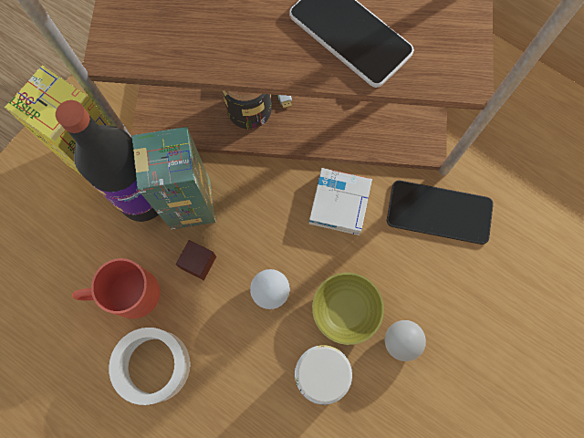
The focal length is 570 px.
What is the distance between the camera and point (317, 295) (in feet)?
2.666

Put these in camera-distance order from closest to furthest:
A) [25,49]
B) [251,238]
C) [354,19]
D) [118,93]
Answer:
[354,19]
[251,238]
[118,93]
[25,49]

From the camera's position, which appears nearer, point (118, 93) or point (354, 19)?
point (354, 19)

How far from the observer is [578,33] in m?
0.947

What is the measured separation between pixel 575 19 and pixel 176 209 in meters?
0.711

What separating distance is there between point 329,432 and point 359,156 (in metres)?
0.409

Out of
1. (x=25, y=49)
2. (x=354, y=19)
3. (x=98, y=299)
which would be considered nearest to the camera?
(x=354, y=19)

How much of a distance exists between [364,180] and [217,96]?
27.2 centimetres

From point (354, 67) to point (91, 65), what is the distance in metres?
0.317

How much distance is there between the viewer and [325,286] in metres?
0.825

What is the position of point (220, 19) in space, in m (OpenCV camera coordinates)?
(-0.089, -0.247, 0.704)

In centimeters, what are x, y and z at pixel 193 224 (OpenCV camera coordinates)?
(-14.9, 0.9, 86.5)

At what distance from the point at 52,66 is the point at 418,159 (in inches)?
50.82

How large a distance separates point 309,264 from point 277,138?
20.4 cm

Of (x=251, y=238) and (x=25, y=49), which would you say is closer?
(x=251, y=238)

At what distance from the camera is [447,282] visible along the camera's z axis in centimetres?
85.0

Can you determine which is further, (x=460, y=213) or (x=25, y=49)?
(x=25, y=49)

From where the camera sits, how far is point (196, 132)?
0.895 meters

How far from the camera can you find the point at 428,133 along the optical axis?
2.938 feet

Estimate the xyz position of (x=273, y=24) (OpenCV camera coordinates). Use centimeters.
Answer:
(-2.3, -24.1, 70.3)

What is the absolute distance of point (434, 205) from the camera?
0.872 m

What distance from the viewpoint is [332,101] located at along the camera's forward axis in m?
0.910

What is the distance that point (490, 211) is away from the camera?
0.870 meters
